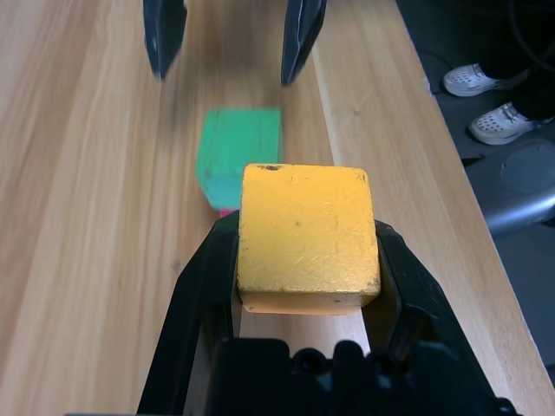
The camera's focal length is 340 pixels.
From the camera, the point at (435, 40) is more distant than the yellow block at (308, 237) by 121 cm.
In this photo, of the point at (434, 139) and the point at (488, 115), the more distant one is the point at (488, 115).
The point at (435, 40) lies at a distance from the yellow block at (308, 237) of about 151 cm.
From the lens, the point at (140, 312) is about 21 cm away.
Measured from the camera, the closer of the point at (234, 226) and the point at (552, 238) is the point at (234, 226).
